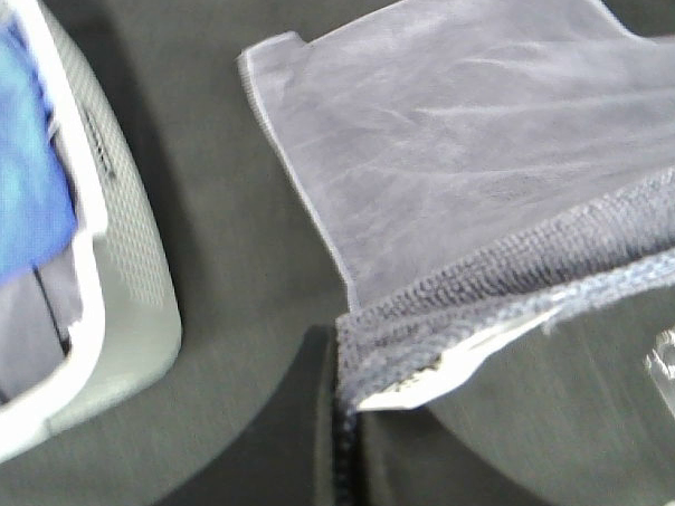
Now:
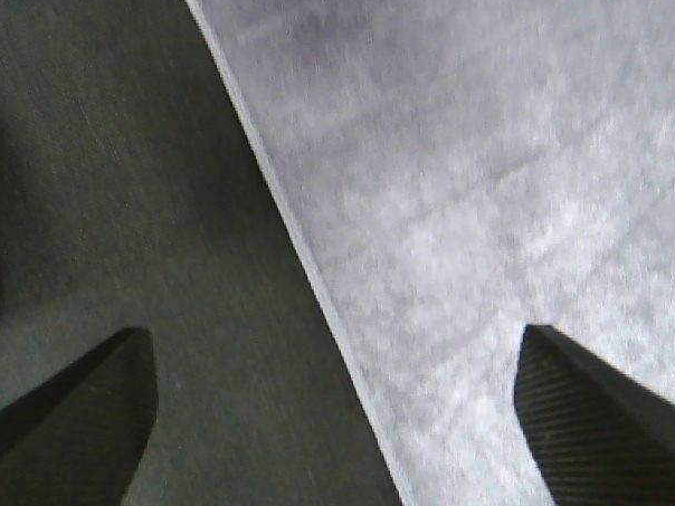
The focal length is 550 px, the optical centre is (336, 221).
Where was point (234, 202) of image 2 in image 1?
[321, 277]
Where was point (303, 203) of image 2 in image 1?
[359, 278]
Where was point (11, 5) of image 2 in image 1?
[220, 181]
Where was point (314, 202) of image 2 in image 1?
[366, 277]
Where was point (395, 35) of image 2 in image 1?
[407, 191]
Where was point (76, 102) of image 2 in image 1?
[245, 225]
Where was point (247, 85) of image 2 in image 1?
[331, 216]
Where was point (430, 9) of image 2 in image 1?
[425, 178]
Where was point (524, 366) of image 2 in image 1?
on the gripper
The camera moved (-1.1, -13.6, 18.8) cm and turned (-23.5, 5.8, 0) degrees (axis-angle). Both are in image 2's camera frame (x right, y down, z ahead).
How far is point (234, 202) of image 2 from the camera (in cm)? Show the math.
Match in image 1: (321, 277)
Lens distortion: small
Without the rotation = (321, 277) rotated by (23.5, -5.8, 0) degrees = (262, 45)
Shift in y = 45 − 202 = -157 px
Pixels from centre = 45 − 221 = -176 px
Depth = (focal length × move down − pixels from centre × move ahead) / shift = (550 × (-13.6) − (-176) × 18.8) / (-157) = (-7480 − (-3308.8)) / (-157) = -4171.2 / (-157) = 26.6 cm
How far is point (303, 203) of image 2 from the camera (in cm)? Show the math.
Match in image 1: (359, 278)
Lens distortion: small
Without the rotation = (359, 278) rotated by (23.5, -5.8, 0) degrees = (302, 46)
Shift in y = 46 − 203 = -157 px
Pixels from centre = 46 − 221 = -175 px
Depth = (focal length × move down − pixels from centre × move ahead) / shift = (550 × (-13.6) − (-175) × 18.8) / (-157) = (-7480 − (-3290)) / (-157) = -4190 / (-157) = 26.7 cm
